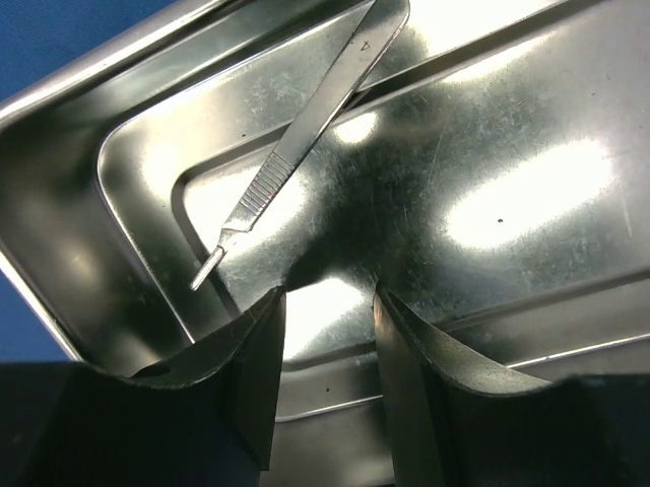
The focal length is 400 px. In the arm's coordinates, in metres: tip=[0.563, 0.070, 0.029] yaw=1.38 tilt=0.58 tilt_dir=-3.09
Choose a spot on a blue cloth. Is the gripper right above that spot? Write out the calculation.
Blue cloth: at (44, 32)
Spot straight below the gripper: (332, 290)
Offset right in the picture ≈ -0.096 m
Offset up in the picture ≈ 0.091 m
Picture right, in the arm's axes = (cos(yaw), sin(yaw)) = (cos(1.38), sin(1.38)) = (0.190, 0.982)
Picture up, in the arm's axes = (-sin(yaw), cos(yaw)) = (-0.982, 0.190)
Move = offset right * picture right + offset up * picture up = -0.096 * (0.190, 0.982) + 0.091 * (-0.982, 0.190) = (-0.108, -0.077) m
Goal = tip + move = (0.563, 0.070) + (-0.108, -0.077) = (0.455, -0.007) m
Length of the move = sqrt((-0.108)^2 + (-0.077)^2) = 0.133 m
Lined up (within 0.02 m)? 0.133 >= 0.02, so no
